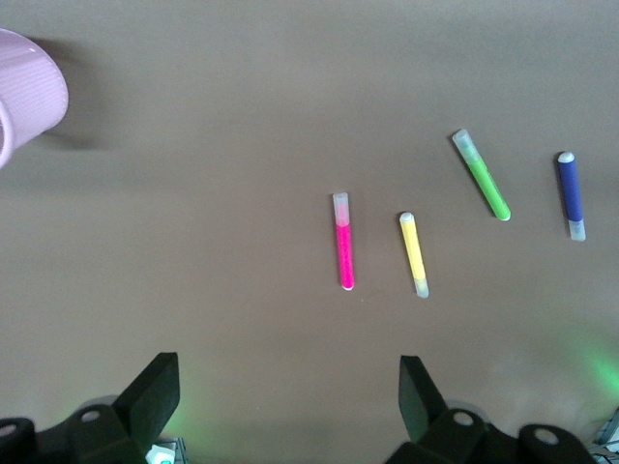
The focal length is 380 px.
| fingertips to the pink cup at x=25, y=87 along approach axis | 4.5 inches |
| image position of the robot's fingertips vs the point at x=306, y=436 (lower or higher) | Higher |
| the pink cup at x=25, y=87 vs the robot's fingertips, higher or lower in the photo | Higher |
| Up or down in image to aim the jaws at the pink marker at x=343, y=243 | Up |
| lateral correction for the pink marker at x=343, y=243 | Right |
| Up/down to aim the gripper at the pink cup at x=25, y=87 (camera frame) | Up |
